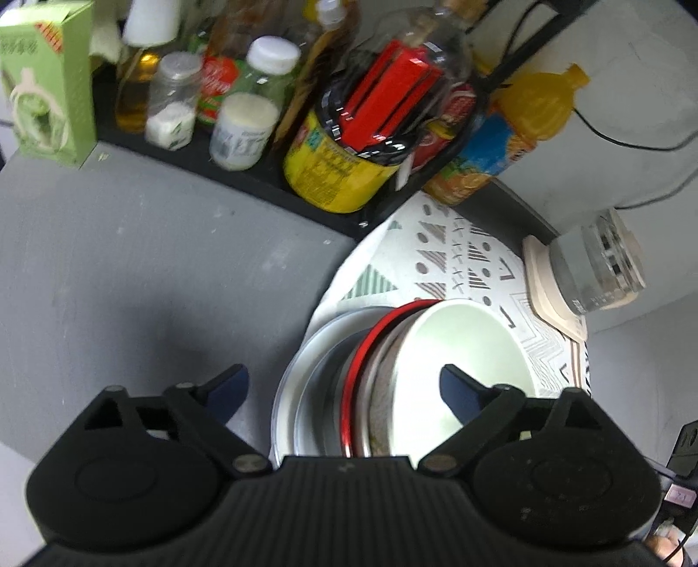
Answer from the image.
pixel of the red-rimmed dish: (350, 393)
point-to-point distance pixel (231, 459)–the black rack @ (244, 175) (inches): 10.9
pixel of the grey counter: (131, 271)
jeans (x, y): Not found
